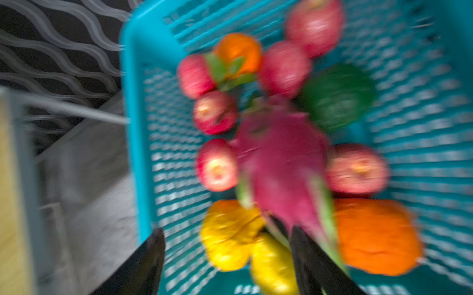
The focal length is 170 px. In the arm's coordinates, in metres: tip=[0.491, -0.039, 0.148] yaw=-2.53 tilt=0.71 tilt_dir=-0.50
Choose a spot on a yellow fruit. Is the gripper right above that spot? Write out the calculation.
Yellow fruit: at (232, 225)
Going straight down, the gripper lands at: (262, 198)
Gap right in the image ≈ -0.024 m
Gap up in the image ≈ -0.019 m
Image right, in the arm's axes = (cos(yaw), sin(yaw)) = (cos(-2.53), sin(-2.53)) = (-0.819, -0.574)
Image up, in the arm's axes = (-sin(yaw), cos(yaw)) = (0.574, -0.819)
Move = gap right × image right + gap up × image up = -0.024 × (-0.819, -0.574) + (-0.019) × (0.574, -0.819) = (0.009, 0.029) m
New position = tip + move = (0.491, -0.039) + (0.009, 0.029) = (0.500, -0.010) m
Distance to move = √(0.009² + 0.029²) = 0.030 m
Lined up (within 0.02 m)? 0.030 ≥ 0.02, so no
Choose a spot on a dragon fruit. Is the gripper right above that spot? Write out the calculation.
Dragon fruit: at (279, 145)
Going straight down, the gripper lands at: (262, 198)
Gap right in the image ≈ 0.029 m
Gap up in the image ≈ 0.054 m
Image right, in the arm's axes = (cos(yaw), sin(yaw)) = (cos(-2.53), sin(-2.53)) = (-0.819, -0.574)
Image up, in the arm's axes = (-sin(yaw), cos(yaw)) = (0.574, -0.819)
Move = gap right × image right + gap up × image up = 0.029 × (-0.819, -0.574) + 0.054 × (0.574, -0.819) = (0.007, -0.061) m
New position = tip + move = (0.491, -0.039) + (0.007, -0.061) = (0.498, -0.100) m
Distance to move = √(0.007² + (-0.061)²) = 0.061 m
Lined up (within 0.02 m)? 0.061 ≥ 0.02, so no
